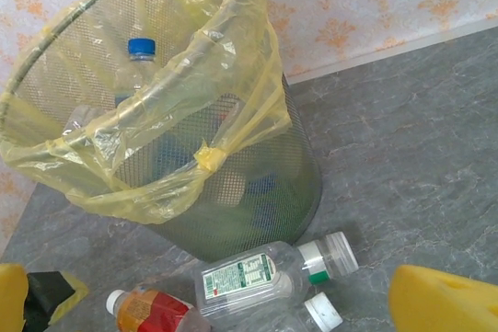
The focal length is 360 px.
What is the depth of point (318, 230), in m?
0.413
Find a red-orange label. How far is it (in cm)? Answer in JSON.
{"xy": [150, 317], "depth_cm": 38.2}
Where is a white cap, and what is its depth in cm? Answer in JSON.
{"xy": [319, 306], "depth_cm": 31.9}
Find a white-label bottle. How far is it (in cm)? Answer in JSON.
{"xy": [237, 283], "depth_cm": 35.6}
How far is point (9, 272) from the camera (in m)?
0.086
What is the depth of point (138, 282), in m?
0.491
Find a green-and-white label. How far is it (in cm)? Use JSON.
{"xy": [252, 271], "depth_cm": 35.6}
